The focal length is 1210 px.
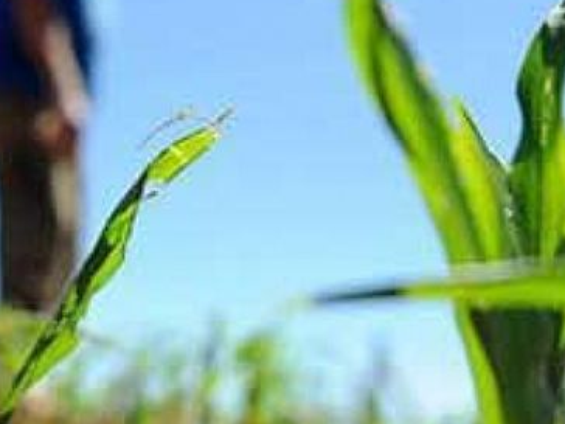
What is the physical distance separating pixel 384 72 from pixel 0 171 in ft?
14.2

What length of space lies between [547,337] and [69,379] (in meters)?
3.05

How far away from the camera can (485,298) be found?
678mm

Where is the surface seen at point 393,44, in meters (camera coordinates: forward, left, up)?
(0.76, -0.07, 0.10)

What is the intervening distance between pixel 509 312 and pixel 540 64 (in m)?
0.20

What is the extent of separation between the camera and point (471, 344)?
839mm

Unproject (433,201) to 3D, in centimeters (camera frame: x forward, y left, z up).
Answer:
(81, -10, 1)

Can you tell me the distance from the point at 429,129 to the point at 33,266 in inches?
167

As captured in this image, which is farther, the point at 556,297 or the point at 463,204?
the point at 463,204

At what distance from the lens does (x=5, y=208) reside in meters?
4.91

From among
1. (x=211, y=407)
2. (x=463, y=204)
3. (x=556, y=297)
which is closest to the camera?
(x=556, y=297)

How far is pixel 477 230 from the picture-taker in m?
0.81

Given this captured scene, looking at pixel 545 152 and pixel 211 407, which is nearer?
pixel 545 152

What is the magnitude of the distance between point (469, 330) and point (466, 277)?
219 mm

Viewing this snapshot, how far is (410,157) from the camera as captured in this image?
0.80m

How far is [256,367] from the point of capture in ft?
12.9

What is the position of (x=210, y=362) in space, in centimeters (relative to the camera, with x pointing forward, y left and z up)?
(349, 21, -44)

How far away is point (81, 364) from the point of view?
361 cm

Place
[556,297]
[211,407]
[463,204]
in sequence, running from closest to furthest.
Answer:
1. [556,297]
2. [463,204]
3. [211,407]

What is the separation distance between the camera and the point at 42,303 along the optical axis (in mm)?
4706

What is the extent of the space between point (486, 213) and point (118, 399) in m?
3.31
